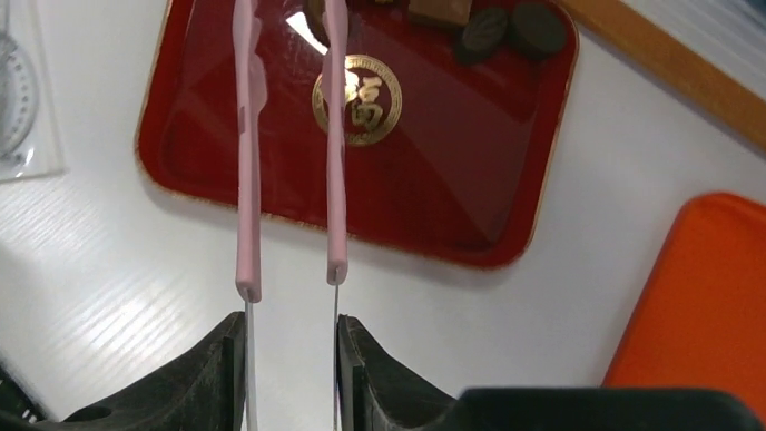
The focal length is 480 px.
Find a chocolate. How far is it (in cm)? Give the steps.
Position in the image: (538, 28)
Endpoints: (510, 31), (566, 31)
Apparent size = 566 − 510 = 56 px
True size ≈ 3.3 cm
Depth = focal length × true size ÷ apparent size = 480 × 3.3 ÷ 56 = 28.3 cm
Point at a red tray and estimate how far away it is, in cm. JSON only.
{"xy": [447, 178], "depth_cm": 30.2}
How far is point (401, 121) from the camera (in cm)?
30.0
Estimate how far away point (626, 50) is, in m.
0.292
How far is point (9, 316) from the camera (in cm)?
29.7
